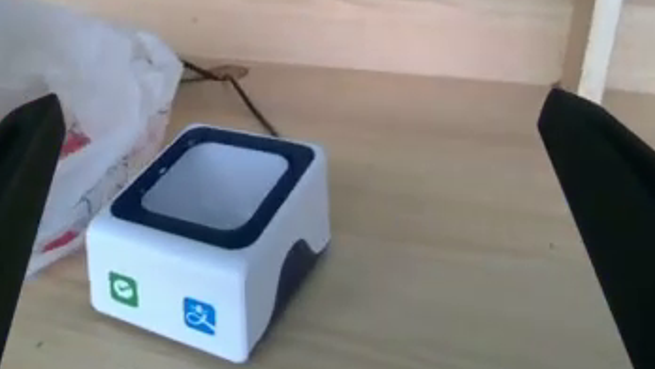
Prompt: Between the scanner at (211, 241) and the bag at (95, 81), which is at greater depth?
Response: the bag

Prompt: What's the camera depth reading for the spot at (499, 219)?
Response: 0.423 metres

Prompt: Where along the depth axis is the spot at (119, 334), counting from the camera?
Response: 0.327 metres

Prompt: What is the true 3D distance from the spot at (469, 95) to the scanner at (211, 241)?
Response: 0.362 metres

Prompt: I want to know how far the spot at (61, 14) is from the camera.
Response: 0.528 metres

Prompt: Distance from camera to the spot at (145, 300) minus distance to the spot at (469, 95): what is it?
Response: -0.278 metres

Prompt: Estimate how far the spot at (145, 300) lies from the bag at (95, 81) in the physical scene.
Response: 0.276 metres

